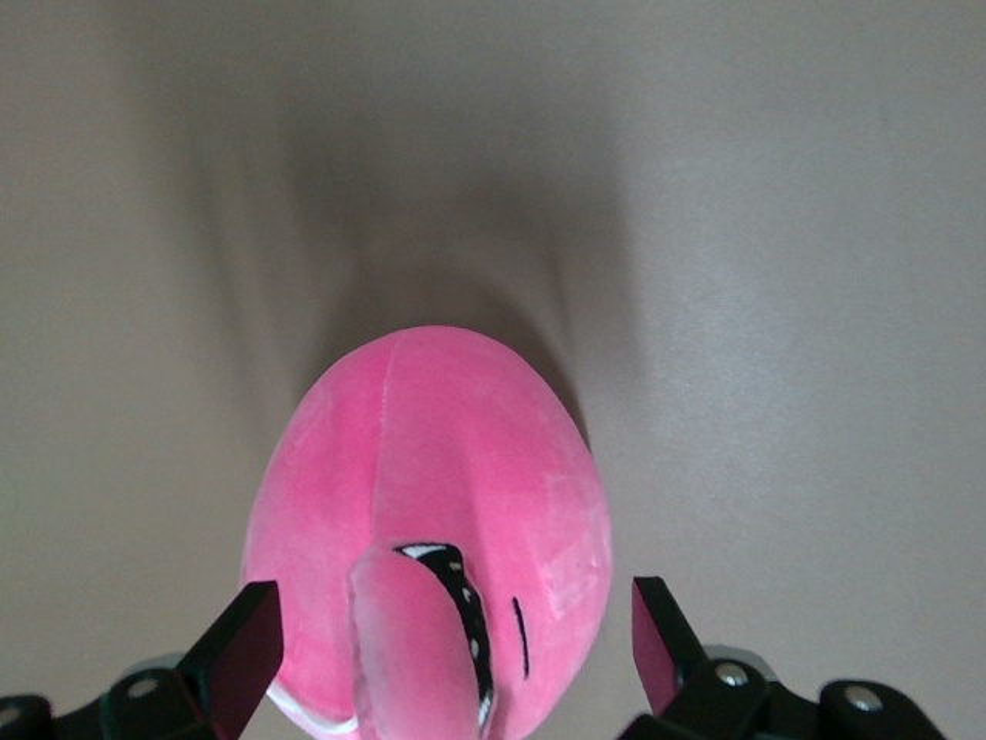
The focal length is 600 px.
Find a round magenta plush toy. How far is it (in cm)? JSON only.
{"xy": [429, 532], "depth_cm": 17.4}
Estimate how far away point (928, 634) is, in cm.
29.2
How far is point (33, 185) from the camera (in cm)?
33.4
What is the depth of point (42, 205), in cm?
33.6
